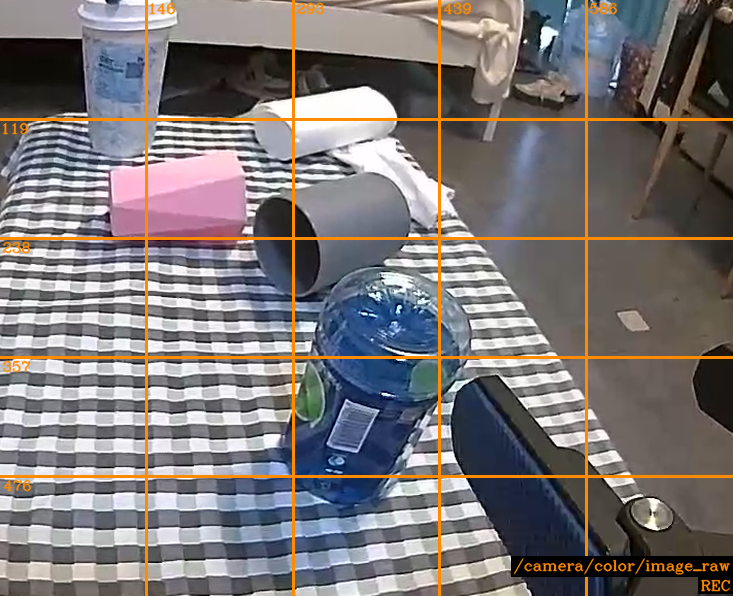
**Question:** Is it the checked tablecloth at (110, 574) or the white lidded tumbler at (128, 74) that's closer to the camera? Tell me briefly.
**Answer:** It looks like the checked tablecloth is nearer.

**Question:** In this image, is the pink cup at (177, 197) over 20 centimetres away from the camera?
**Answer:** yep

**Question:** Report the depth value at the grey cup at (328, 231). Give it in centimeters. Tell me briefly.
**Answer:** About 41.1 centimetres from the camera.

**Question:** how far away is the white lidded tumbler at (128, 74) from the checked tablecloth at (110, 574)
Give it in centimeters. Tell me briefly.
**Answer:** It's about 40.0 centimetres.

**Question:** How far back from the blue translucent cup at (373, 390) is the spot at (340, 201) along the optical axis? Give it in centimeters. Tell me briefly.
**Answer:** 16.1 centimetres behind.

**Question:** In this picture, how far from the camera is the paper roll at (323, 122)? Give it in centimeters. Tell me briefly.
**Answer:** 59.5 centimetres from the camera.

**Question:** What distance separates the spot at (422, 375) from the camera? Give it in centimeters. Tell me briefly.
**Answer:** 27.8 centimetres, roughly.

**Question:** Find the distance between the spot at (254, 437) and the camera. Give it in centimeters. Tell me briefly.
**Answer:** Its depth is about 34.1 centimetres.

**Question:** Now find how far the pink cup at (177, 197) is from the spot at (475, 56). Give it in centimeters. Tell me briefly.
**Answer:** Best guess: 165.6 centimetres.

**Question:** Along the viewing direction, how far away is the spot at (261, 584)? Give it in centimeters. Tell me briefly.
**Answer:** 27.5 centimetres or so.

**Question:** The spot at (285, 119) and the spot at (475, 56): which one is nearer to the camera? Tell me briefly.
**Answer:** That's the spot at (285, 119).

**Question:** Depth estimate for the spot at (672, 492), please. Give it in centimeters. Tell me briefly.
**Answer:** 106.2 centimetres from the camera.

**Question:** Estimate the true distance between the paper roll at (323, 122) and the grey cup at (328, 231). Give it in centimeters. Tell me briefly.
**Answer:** 22.3 centimetres or so.

